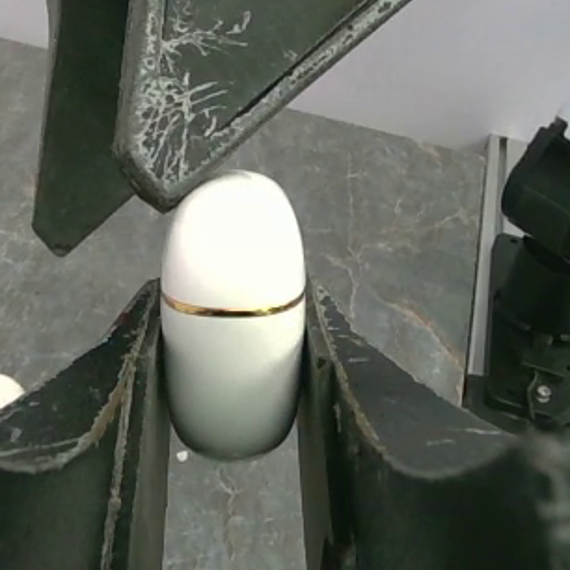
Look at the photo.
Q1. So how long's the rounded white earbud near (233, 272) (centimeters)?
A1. 5

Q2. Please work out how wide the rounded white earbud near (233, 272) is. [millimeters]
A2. 22

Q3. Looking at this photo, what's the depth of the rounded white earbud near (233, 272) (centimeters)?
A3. 11

